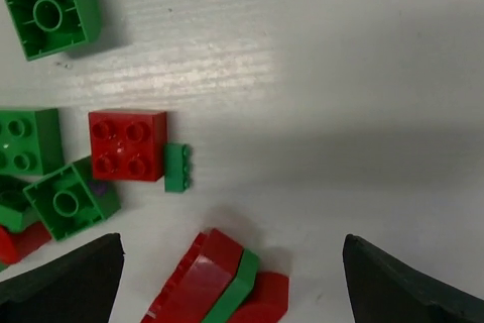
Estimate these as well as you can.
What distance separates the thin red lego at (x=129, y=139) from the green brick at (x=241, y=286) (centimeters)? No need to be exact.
8 centimeters

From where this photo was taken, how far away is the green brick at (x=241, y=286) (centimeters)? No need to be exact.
18 centimeters

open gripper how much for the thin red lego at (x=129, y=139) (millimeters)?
33 millimeters

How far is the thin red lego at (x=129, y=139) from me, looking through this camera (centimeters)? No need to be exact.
18 centimeters

